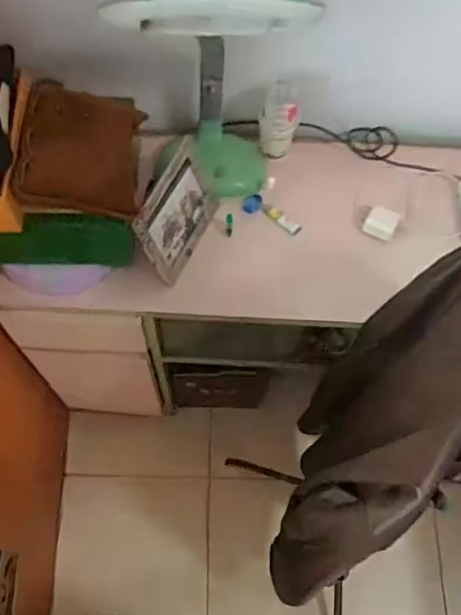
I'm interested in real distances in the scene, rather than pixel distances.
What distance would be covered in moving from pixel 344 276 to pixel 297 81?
37.5 centimetres

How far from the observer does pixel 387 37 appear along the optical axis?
1082mm

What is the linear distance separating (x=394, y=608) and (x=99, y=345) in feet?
3.107

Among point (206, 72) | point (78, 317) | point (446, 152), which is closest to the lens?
point (206, 72)

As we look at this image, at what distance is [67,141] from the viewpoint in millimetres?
785

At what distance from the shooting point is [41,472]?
1192mm

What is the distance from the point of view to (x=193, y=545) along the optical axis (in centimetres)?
130.8

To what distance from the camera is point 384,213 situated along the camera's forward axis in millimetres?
1017

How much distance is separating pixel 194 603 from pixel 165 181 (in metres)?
1.009

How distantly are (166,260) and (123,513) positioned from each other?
0.747m

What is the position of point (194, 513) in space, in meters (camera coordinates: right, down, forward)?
(-0.096, 0.551, 1.338)

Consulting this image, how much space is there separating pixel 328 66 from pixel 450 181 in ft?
1.027

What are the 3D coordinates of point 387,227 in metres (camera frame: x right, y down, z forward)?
(0.280, -0.132, 1.007)

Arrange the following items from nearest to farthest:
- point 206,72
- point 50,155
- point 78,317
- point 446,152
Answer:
point 50,155, point 206,72, point 446,152, point 78,317

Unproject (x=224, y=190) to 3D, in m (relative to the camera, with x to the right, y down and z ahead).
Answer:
(-0.014, -0.203, 1.034)

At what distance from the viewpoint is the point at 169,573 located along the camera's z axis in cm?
127.4

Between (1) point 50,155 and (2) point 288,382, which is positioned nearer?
(1) point 50,155

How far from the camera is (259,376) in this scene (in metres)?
1.352

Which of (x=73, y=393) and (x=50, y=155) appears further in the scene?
(x=73, y=393)

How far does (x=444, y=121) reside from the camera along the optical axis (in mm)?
1160

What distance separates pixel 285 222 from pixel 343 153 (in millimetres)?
197

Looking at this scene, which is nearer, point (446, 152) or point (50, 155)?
point (50, 155)

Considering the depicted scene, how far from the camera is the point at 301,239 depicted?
3.312 feet
